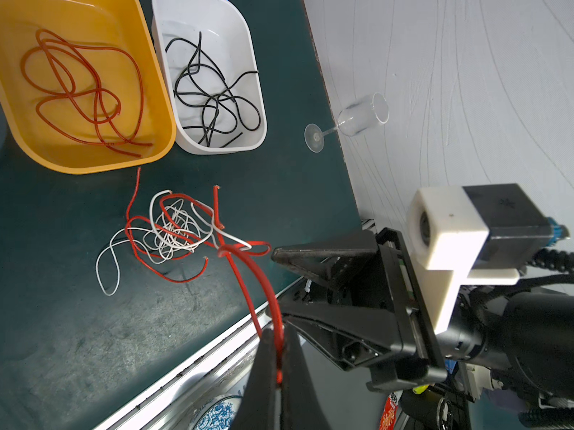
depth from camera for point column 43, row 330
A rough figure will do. 271 mm
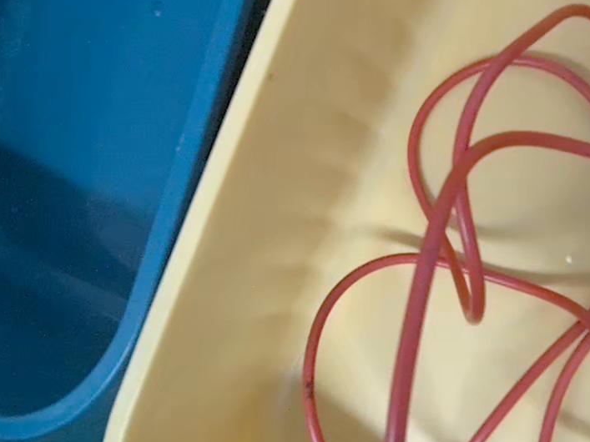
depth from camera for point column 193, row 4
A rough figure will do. 219 mm
